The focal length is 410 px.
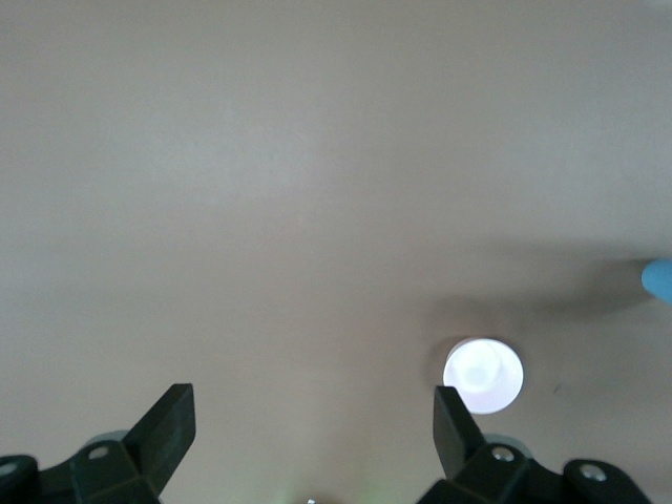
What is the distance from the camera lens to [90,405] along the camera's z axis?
0.731m

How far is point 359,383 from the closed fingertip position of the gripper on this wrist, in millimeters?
541

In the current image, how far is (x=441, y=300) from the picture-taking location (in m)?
0.649

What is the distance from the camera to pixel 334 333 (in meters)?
0.672

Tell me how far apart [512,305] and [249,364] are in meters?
0.444

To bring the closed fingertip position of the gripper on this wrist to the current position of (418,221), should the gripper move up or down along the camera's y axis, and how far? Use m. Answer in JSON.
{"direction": "up", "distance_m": 0.117}

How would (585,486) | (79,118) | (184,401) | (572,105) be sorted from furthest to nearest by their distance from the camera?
(79,118), (572,105), (184,401), (585,486)

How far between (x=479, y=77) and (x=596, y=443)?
0.615m

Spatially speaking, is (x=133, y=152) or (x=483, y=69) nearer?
(x=483, y=69)

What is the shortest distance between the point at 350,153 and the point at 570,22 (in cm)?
36.1

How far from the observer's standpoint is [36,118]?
65.9 centimetres

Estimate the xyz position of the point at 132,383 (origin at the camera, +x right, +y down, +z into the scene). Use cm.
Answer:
(-36.7, 22.6, 71.8)

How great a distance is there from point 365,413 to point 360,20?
0.621 metres

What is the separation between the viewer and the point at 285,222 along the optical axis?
0.650m

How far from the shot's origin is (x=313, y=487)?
719 millimetres

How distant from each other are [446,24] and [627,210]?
0.384 meters

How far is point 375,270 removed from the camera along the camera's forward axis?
0.650 metres

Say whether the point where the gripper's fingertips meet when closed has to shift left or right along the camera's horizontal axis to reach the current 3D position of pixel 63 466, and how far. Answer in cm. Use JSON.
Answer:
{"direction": "left", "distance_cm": 6.6}

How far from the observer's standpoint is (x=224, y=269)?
67.1 centimetres

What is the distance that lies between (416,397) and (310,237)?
31.8cm

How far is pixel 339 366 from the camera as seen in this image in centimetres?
68.0

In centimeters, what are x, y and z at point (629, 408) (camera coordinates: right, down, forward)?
(46.7, 24.6, 65.0)

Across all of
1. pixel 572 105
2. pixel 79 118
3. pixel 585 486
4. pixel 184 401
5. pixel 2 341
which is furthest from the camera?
pixel 2 341

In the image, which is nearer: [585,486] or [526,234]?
[585,486]

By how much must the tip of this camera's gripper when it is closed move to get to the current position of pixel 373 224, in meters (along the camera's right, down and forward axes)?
(0.064, -0.113, 0.475)

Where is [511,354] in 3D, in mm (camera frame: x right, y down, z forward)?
(267, 151, 626)

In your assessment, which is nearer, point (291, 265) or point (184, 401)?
point (184, 401)
